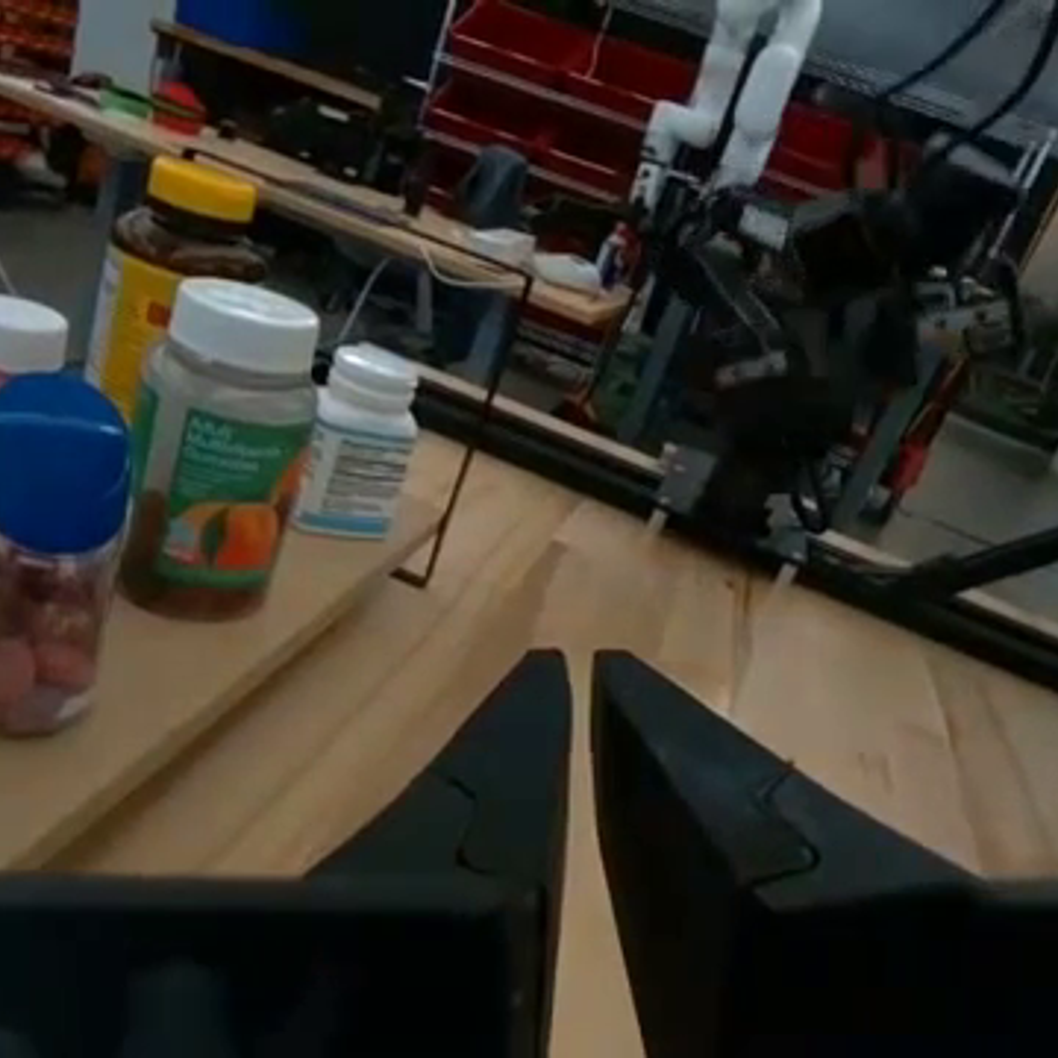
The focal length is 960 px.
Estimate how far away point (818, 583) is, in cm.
75.7
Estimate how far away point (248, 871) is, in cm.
31.6
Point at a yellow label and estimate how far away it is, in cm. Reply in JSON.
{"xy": [136, 283], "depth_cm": 42.6}
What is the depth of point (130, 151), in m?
2.07
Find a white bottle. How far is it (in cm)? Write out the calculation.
Location: (365, 436)
Edges: (342, 536), (384, 350)
Apparent span = √((384 − 342)² + (536 − 350)²) = 191 px
Real span ≈ 9.1 cm
Distance = focal length × real span / apparent span = 960 × 9.1 / 191 = 45.7 cm
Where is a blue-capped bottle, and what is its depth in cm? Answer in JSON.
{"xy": [51, 471], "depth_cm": 24.6}
